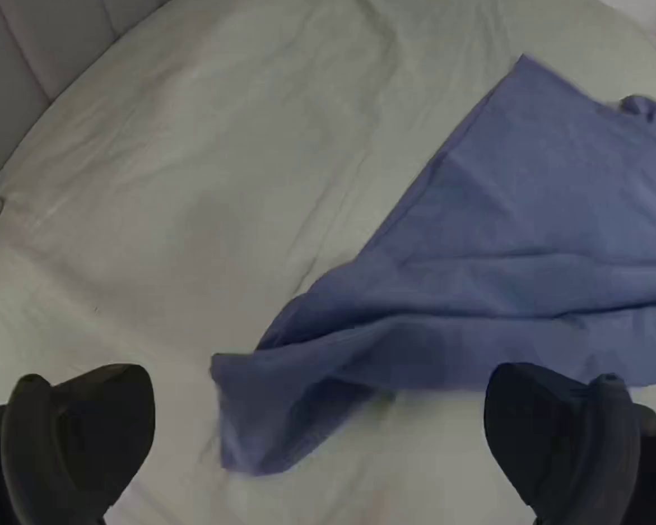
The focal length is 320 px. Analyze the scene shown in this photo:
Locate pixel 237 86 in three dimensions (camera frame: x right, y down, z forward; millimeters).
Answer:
(-85, -164, 259)

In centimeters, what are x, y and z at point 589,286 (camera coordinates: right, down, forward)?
(16.9, 2.1, 16.3)

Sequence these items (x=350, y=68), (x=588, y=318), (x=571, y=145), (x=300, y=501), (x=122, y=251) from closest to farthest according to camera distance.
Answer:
1. (x=300, y=501)
2. (x=588, y=318)
3. (x=122, y=251)
4. (x=571, y=145)
5. (x=350, y=68)

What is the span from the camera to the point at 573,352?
0.467ft

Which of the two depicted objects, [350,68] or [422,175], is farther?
[350,68]

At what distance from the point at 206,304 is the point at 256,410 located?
6.6 cm

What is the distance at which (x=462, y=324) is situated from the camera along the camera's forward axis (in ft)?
0.504

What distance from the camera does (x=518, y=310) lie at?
0.164 meters

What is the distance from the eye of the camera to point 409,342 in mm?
153

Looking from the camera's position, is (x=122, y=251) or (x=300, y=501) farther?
(x=122, y=251)

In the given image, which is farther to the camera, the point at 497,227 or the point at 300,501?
the point at 497,227

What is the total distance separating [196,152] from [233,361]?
16.1 centimetres

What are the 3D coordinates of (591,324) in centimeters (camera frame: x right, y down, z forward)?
(16.2, 4.3, 15.2)

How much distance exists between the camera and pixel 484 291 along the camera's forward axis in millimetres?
168

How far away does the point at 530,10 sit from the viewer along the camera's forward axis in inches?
14.32

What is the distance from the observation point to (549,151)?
0.702ft

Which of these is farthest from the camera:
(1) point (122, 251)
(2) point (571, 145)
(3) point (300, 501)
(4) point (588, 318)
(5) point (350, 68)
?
(5) point (350, 68)

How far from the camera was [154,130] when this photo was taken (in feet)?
0.782

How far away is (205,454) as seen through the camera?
0.455 ft

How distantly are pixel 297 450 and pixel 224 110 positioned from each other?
0.257 metres

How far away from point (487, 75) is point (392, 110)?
13.2cm

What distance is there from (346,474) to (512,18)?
0.586 m

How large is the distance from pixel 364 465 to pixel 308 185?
170 mm
